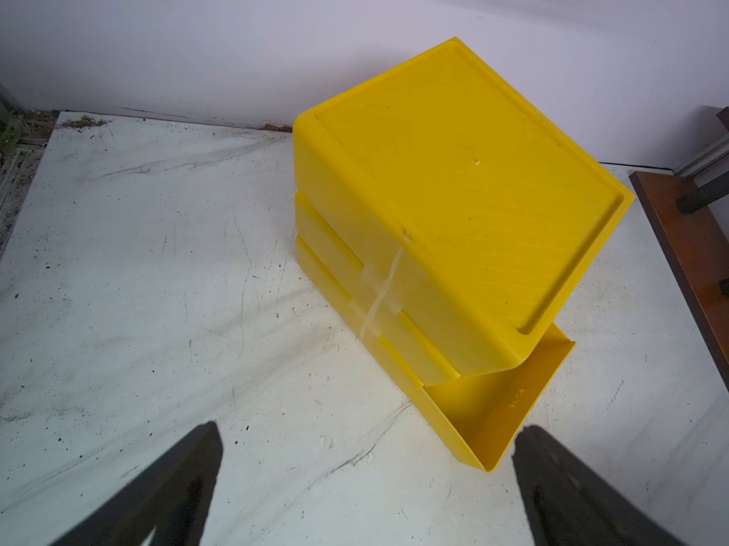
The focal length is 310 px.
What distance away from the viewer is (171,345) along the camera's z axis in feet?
1.141

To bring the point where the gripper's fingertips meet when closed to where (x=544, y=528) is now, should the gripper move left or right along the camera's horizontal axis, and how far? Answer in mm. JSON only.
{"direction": "right", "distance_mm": 48}

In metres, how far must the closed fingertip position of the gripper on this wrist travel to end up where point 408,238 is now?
0.118

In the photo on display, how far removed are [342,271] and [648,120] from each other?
611 millimetres

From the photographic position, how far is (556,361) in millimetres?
345

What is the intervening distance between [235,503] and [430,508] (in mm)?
200

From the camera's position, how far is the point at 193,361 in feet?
1.134

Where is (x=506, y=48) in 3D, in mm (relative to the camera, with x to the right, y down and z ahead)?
(189, -277, 397)

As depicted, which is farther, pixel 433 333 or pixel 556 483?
pixel 433 333

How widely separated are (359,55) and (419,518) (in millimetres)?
519

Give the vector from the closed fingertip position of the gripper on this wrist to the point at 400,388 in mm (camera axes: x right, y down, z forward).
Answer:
(40, 78, 265)

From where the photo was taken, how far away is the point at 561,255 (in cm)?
20.7

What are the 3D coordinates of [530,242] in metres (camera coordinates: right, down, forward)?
(0.114, -0.020, 0.207)

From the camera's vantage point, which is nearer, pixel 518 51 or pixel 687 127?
pixel 518 51

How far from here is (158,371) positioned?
33.6cm

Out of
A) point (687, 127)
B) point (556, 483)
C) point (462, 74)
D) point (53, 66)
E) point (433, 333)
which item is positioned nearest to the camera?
point (556, 483)

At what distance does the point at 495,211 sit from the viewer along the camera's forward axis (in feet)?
0.694

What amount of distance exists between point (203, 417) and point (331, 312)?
17.1cm

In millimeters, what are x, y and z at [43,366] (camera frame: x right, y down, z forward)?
(-324, 89, 320)

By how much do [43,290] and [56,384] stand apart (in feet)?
0.334

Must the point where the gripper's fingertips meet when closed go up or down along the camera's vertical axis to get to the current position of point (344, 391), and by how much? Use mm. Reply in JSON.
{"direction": "down", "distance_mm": 80}

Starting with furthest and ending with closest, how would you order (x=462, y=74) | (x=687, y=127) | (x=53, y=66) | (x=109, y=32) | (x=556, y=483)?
(x=687, y=127) > (x=53, y=66) > (x=109, y=32) > (x=462, y=74) > (x=556, y=483)

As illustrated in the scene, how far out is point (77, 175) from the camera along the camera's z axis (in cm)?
40.2

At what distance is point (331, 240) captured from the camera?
268 millimetres

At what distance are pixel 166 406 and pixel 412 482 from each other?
0.888ft

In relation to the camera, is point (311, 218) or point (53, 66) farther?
point (53, 66)

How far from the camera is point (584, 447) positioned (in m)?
0.385
